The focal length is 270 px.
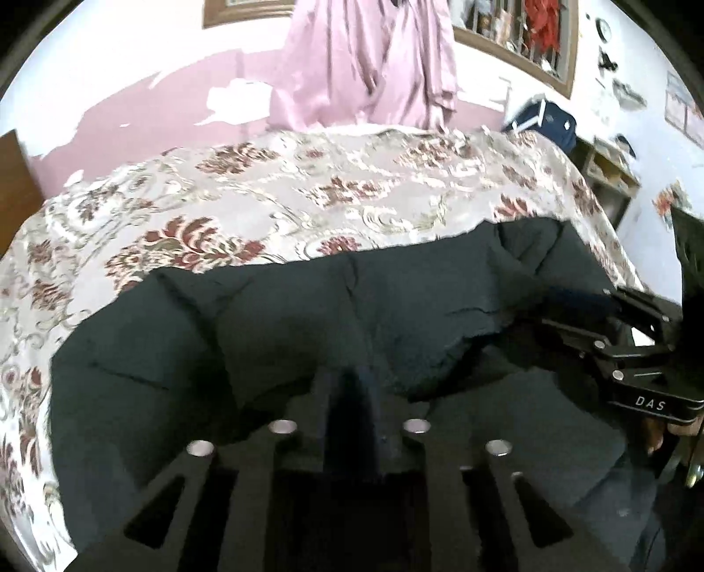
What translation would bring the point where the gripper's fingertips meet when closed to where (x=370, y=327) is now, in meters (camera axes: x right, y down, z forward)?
(0.012, -0.024, 0.010)

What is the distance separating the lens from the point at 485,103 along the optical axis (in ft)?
2.645

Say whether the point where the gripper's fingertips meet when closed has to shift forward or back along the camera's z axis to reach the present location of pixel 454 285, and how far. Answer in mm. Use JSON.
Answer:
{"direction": "forward", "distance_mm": 32}

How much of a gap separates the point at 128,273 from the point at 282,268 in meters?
0.200

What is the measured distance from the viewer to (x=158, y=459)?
0.091 metres

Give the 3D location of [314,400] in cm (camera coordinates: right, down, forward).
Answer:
(-1.1, 3.2, 9.0)

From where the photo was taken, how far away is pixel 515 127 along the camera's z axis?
849 mm

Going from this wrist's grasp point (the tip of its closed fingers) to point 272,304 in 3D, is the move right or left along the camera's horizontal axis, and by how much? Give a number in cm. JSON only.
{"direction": "left", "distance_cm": 4.0}

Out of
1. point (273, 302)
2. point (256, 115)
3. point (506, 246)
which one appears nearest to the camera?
point (273, 302)

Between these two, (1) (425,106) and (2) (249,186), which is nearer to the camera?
(2) (249,186)

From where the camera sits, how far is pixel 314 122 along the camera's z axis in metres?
0.748

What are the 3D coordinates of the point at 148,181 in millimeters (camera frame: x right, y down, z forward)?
(-469, -297, 460)

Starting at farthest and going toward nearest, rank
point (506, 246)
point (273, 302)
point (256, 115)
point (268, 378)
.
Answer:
1. point (256, 115)
2. point (506, 246)
3. point (273, 302)
4. point (268, 378)

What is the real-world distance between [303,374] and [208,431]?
56 millimetres

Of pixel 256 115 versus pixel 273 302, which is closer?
pixel 273 302

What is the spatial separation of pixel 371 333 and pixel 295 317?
1.59 inches

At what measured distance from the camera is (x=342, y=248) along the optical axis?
10.58 inches

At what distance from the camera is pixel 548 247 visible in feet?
0.710

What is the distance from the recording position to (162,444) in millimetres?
97

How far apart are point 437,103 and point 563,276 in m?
0.901

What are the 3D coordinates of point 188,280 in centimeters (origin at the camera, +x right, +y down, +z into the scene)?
(-10.3, -1.7, 15.4)

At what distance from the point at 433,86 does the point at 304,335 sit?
3.225ft

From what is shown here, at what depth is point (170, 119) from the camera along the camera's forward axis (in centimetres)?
59.7

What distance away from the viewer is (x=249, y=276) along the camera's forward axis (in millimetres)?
155

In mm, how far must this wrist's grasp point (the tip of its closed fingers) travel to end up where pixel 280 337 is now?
39

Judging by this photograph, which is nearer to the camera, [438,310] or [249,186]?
[438,310]

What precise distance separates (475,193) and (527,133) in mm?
835
